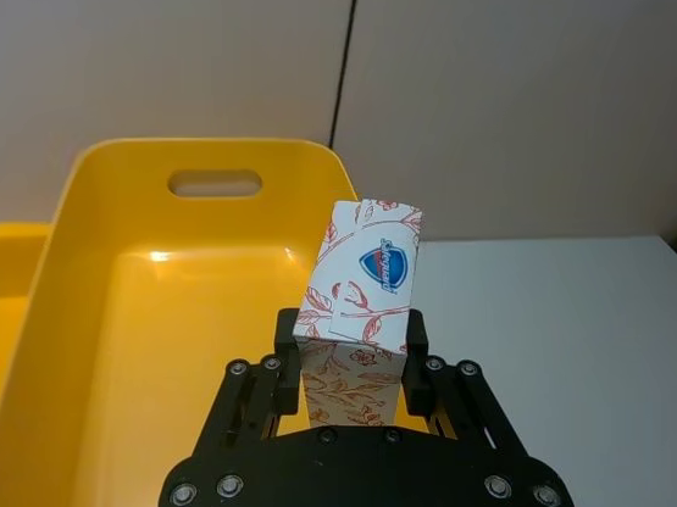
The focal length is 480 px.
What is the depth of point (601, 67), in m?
0.40
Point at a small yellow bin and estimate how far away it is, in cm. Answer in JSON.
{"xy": [160, 287], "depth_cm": 42.0}
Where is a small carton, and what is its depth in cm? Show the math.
Position in the image: (351, 322)
Opposite edges: (300, 308), (407, 320)
Size in pixels = sqrt((407 - 300)**2 + (320 - 308)**2) = 108 px
True size ~ 3.4 cm
Distance = focal length * true size / size in pixels = 480 * 3.4 / 108 = 15.1 cm
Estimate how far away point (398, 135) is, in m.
0.42
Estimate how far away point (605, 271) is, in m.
0.52
